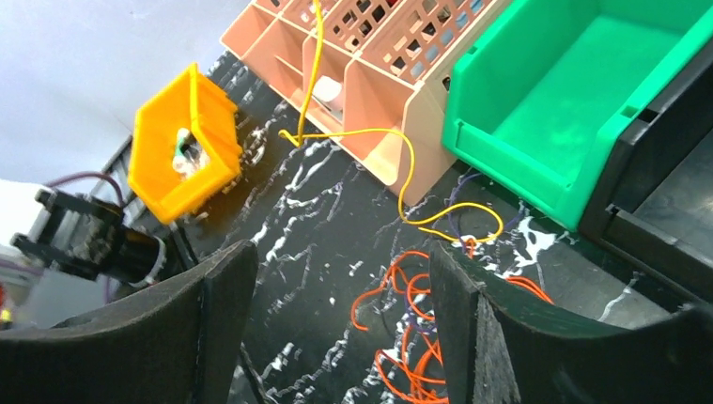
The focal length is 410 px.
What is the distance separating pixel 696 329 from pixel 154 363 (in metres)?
0.081

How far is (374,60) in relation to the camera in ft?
1.134

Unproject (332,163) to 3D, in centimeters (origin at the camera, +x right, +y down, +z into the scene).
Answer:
(-2.6, -4.1, 42.9)

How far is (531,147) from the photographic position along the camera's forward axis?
31.1 cm

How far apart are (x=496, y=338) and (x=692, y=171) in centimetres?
24.9

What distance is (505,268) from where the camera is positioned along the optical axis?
28.6 cm

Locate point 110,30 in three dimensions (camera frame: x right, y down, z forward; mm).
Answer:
(-381, -265, 628)

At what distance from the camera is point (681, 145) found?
23.5 cm

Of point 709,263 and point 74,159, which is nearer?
point 709,263

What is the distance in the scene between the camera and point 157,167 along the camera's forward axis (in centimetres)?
53.6

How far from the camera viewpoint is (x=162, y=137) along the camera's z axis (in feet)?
1.897

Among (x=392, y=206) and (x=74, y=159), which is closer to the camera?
(x=392, y=206)

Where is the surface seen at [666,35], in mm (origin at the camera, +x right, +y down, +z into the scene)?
(227, -122, 291)

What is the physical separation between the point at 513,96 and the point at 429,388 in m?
0.230

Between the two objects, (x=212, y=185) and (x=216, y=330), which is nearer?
(x=216, y=330)

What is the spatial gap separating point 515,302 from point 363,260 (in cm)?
27.2

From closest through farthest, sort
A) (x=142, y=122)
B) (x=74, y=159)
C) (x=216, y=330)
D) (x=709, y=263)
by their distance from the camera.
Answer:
(x=216, y=330) < (x=709, y=263) < (x=142, y=122) < (x=74, y=159)

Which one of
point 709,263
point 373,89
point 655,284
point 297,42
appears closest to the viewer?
point 709,263

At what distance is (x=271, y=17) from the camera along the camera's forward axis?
1.539 ft

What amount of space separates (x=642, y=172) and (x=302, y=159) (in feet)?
1.059

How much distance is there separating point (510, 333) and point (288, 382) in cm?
31.1

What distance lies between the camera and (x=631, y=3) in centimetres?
29.5

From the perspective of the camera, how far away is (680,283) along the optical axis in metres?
0.202
